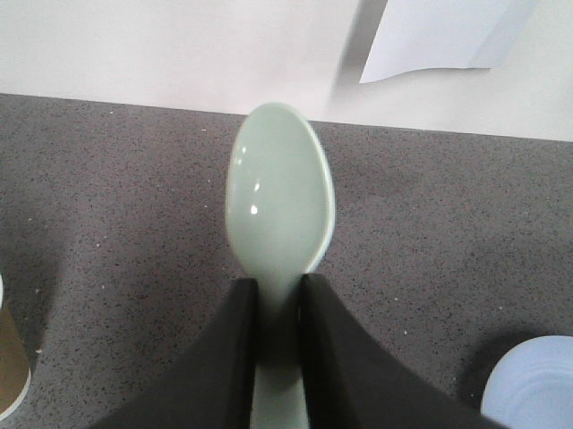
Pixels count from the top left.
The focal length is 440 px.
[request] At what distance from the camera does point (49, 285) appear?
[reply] 15.1 inches.
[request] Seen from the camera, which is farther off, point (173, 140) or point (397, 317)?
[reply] Point (173, 140).
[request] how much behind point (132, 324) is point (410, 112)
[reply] 8.6 inches.
